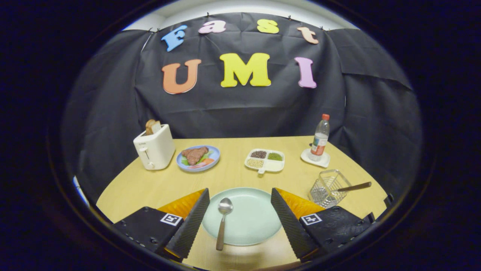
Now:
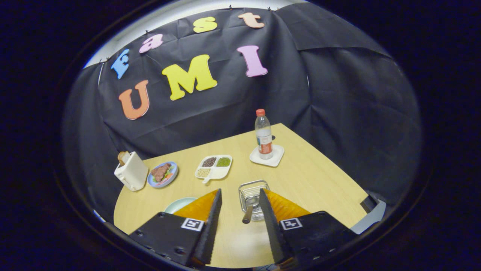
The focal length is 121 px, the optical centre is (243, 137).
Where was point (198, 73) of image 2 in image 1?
[256, 69]
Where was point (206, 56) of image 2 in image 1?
[267, 56]
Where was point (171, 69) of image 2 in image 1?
[230, 56]
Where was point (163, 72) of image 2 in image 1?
[221, 57]
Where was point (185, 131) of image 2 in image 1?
[226, 121]
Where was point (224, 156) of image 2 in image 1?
[275, 152]
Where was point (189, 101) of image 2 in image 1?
[239, 92]
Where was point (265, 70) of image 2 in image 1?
[315, 84]
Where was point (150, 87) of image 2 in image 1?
[202, 67]
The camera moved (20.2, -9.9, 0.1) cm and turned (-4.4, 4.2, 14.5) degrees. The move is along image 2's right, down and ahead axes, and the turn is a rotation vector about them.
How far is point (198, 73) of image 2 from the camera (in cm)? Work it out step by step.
Match in image 1: (256, 69)
Lens distortion: too large to triangulate
Estimated depth ≈ 67.7 cm
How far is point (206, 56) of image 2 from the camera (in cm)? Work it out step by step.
Match in image 1: (267, 56)
Lens distortion: too large to triangulate
Estimated depth ≈ 63.0 cm
